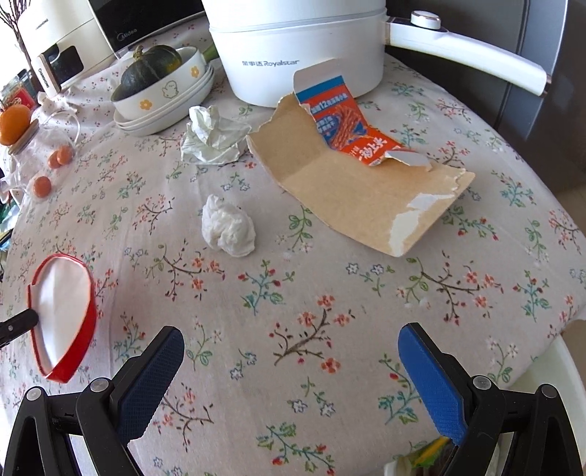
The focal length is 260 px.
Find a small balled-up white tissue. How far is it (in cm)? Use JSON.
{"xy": [229, 230], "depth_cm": 19.5}
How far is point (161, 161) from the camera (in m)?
0.280
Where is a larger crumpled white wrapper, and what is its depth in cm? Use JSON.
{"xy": [214, 137], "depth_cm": 23.0}
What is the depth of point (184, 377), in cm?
15.7
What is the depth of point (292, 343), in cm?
16.2
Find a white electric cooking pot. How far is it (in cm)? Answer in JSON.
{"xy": [300, 48], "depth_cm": 21.4}
